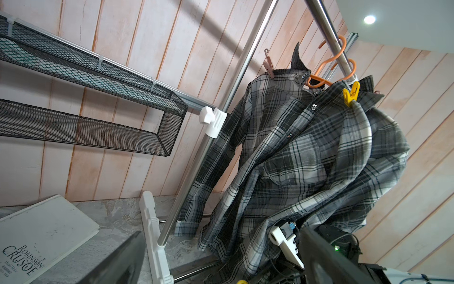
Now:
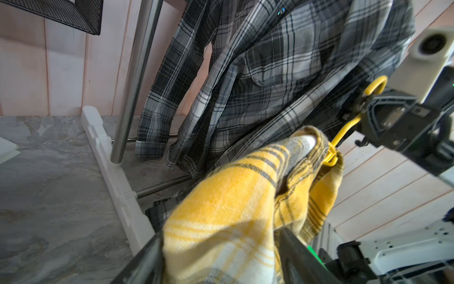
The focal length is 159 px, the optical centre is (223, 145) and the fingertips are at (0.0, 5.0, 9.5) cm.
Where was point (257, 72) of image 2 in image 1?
[274, 175]
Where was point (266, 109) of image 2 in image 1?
[285, 205]
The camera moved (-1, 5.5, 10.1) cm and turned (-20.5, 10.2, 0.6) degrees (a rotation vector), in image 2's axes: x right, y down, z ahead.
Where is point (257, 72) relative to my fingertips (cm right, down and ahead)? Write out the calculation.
Same point in image 1: (274, 175)
Lens distortion: small, but non-square pixels can throw off triangulation
Estimated depth ~ 28.9 cm
Right of the camera ~ 6.2 cm
Down from the camera ~ -12.4 cm
Offset = (right, down, depth) - fingertips = (6.2, -12.4, 28.9) - (0.0, 5.0, 9.5) = (6.2, -17.4, 19.4) cm
Would the fingertips close on that exact spot? no
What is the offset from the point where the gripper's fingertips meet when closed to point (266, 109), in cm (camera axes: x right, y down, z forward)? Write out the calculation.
Same point in image 1: (285, 205)
Lens distortion: small, but non-square pixels can throw off triangulation
Estimated depth ~ 31.8 cm
Right of the camera ~ 8.8 cm
Down from the camera ~ -6.7 cm
Offset = (right, down, depth) - fingertips = (8.8, -6.7, 31.8) - (0.0, 5.0, 9.5) = (8.8, -11.7, 22.3) cm
Would the fingertips close on that exact spot? no
